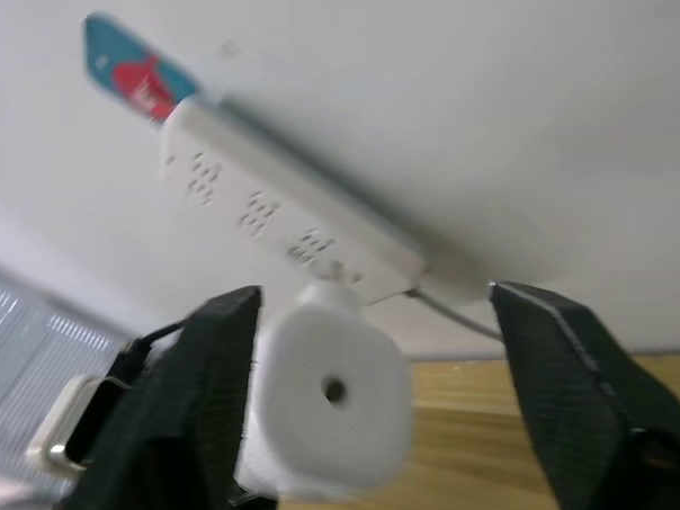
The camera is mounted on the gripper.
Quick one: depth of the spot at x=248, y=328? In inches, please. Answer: 3.6 in
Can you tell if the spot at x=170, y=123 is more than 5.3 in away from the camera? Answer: yep
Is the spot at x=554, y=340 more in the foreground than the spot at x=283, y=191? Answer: yep
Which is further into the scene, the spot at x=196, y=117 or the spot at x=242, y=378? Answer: the spot at x=196, y=117
